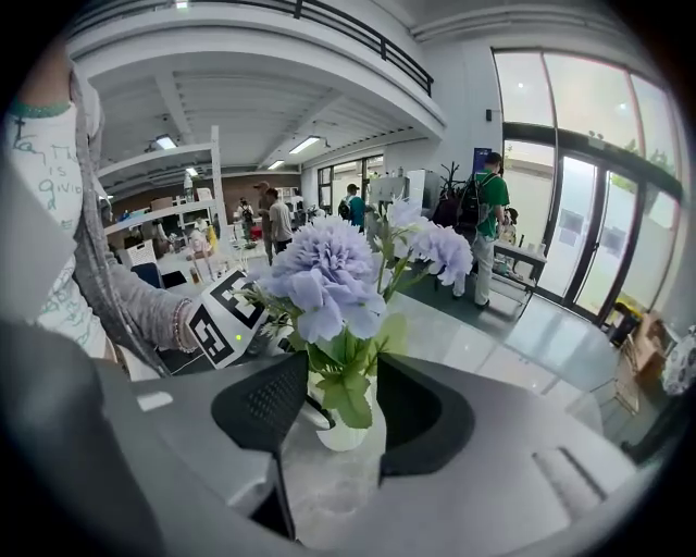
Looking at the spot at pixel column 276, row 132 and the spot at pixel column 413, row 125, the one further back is the spot at pixel column 276, row 132.
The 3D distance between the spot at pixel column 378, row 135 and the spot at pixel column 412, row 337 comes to 4.23 m.
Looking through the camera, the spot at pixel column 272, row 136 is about 2.74 m away.
